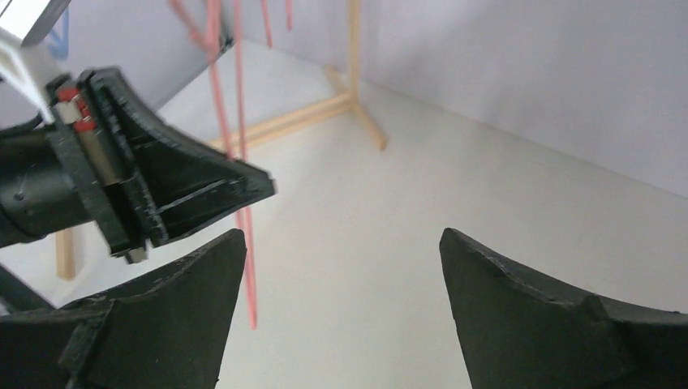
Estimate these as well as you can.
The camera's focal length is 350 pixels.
<question>From where this photo was taken, how far away is the spot at <88, 37> (m)?</question>
<answer>Looks like 0.667 meters.</answer>
<question>Figure out the depth difference between the spot at <90, 217> and the closer spot at <150, 285>
Measure in m.</question>
<answer>Something like 0.104 meters.</answer>
<question>How far back from the lens is the spot at <559, 70> (m)?</question>
<answer>0.575 meters or so.</answer>
<question>What margin of depth does the spot at <230, 130> have over the spot at <421, 26> (m)?</question>
<answer>Close to 0.098 meters.</answer>
<question>I need the actual distance from the spot at <88, 37> to the spot at <421, 26>, not the on-screen one. Measure in m.</question>
<answer>They're about 0.637 meters apart.</answer>
<question>What distance separates the spot at <150, 285> from the spot at <90, 217> (m)?</question>
<answer>About 0.139 meters, straight-line.</answer>
<question>What's the depth of the spot at <503, 27> in this frame (m)?</question>
<answer>About 0.570 meters.</answer>
